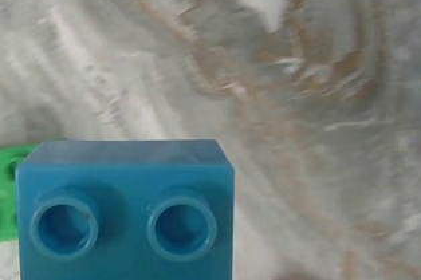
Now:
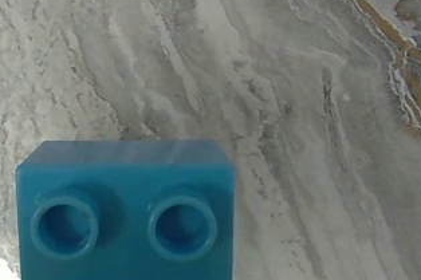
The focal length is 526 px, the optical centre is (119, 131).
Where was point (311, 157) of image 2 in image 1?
[145, 119]
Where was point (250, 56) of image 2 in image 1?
[96, 62]
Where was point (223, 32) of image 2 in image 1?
[77, 50]
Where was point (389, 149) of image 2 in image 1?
[193, 107]
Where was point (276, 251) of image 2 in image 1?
hidden
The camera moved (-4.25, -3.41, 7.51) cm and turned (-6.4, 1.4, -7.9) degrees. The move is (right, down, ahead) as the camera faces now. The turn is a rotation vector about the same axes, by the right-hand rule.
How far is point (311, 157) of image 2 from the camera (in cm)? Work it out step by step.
In image 1: (145, 119)
Lens distortion: small
Without the rotation = (145, 119) rotated by (6.4, -1.4, 7.9) degrees = (138, 63)
Parallax in x = 138 − 311 = -173 px
Pixels from centre = 138 − 119 = 19 px
Depth = (focal length × move right − pixels from centre × move ahead) ÷ parallax = (526 × (-4.25) − 19 × 7.51) ÷ (-173) = (-2235.5 − 142.69) ÷ (-173) = -2378.19 ÷ (-173) = 13.7 cm
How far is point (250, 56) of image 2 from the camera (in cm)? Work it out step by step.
In image 1: (96, 62)
Lens distortion: small
Without the rotation = (96, 62) rotated by (6.4, -1.4, 7.9) degrees = (97, -2)
Parallax in x = 97 − 250 = -153 px
Pixels from centre = 97 − 119 = -22 px
Depth = (focal length × move right − pixels from centre × move ahead) ÷ parallax = (526 × (-4.25) − (-22) × 7.51) ÷ (-153) = (-2235.5 − (-165.22)) ÷ (-153) = -2070.28 ÷ (-153) = 13.5 cm
